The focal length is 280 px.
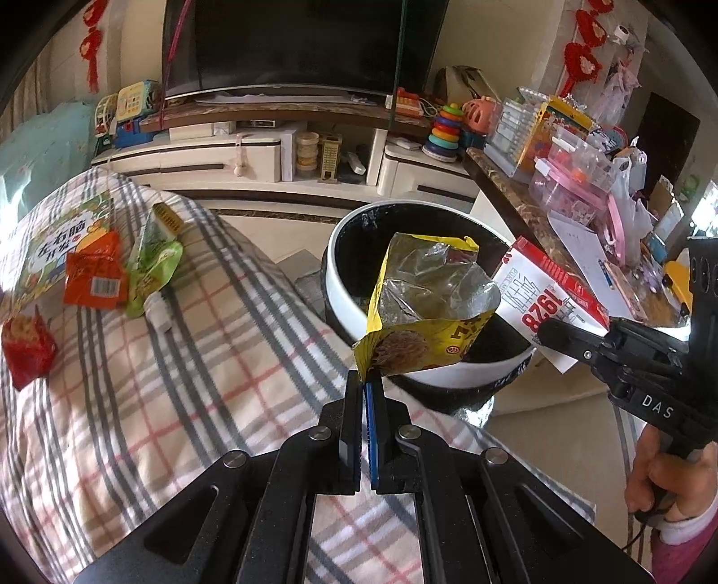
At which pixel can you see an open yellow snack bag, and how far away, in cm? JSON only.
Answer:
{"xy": [426, 310], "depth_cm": 9.7}

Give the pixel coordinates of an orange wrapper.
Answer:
[94,279]

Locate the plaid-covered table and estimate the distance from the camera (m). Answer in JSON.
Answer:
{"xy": [180, 369], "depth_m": 0.154}

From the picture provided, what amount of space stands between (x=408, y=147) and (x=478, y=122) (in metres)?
0.30

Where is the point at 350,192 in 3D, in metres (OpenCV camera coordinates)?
(-0.055, -0.474, 1.065)

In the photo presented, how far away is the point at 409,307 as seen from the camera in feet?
0.32

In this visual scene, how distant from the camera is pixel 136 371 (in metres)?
0.14

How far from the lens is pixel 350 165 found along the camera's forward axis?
1.13m

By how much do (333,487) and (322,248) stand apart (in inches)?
38.30

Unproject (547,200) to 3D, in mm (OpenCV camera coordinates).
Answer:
(410, -244, 490)

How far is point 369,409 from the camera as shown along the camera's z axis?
3.68 inches

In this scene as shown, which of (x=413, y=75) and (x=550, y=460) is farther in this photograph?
(x=413, y=75)

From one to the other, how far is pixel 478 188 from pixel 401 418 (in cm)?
114.6

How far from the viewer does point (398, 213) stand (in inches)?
11.12

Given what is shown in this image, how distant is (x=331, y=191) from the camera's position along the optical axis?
1.06 m

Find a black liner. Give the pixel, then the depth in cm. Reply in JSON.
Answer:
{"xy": [357, 263], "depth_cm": 26.6}

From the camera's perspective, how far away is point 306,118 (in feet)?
2.73

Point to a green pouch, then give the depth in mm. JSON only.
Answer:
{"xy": [153, 270], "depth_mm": 168}

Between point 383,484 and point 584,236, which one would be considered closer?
point 383,484

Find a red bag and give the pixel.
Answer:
(27,346)

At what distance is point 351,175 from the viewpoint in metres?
1.11

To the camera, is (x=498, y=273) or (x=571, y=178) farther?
(x=571, y=178)

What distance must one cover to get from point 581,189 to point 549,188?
78mm
